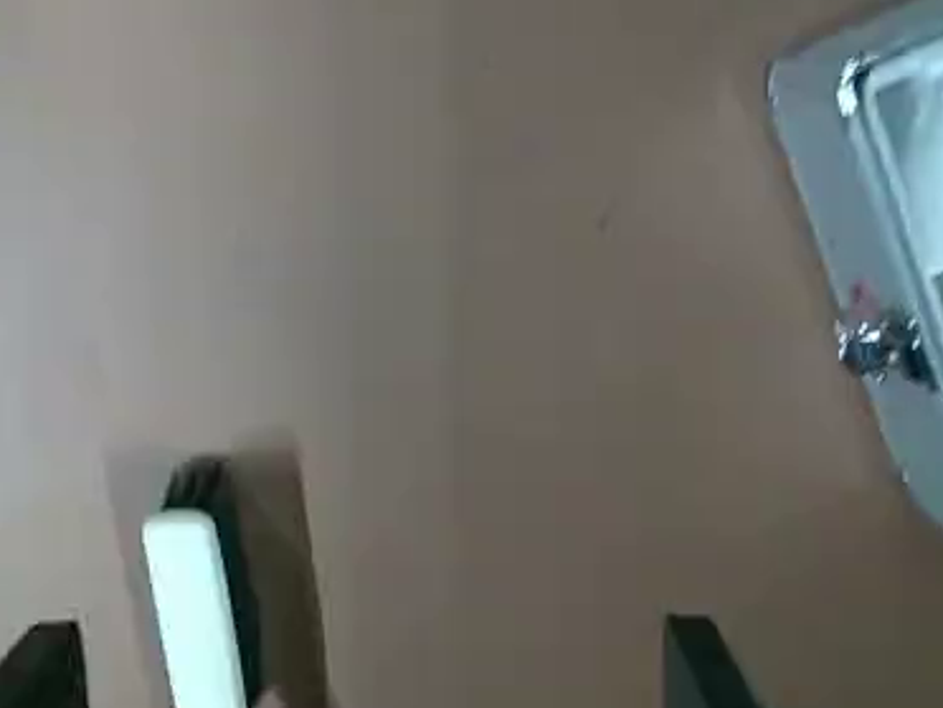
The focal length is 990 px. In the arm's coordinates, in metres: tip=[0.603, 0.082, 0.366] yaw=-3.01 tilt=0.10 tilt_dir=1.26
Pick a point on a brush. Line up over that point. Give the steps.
Brush: pixel (206, 607)
Going straight down, the gripper lands at: (452, 243)
Offset right in the picture ≈ -0.127 m
Offset up in the picture ≈ -0.183 m
Picture right, in the arm's axes = (cos(yaw), sin(yaw)) = (cos(-3.01), sin(-3.01)) = (-0.991, -0.131)
Picture up, in the arm's axes = (-sin(yaw), cos(yaw)) = (0.131, -0.991)
Move = offset right * picture right + offset up * picture up = -0.127 * (-0.991, -0.131) + (-0.183) * (0.131, -0.991) = (0.102, 0.198) m
Target = tip + move = (0.603, 0.082) + (0.102, 0.198) = (0.705, 0.280) m
Distance to move = sqrt(0.102^2 + 0.198^2) = 0.223 m
Lined up already (within 0.02 m)? 0.223 >= 0.02, so no
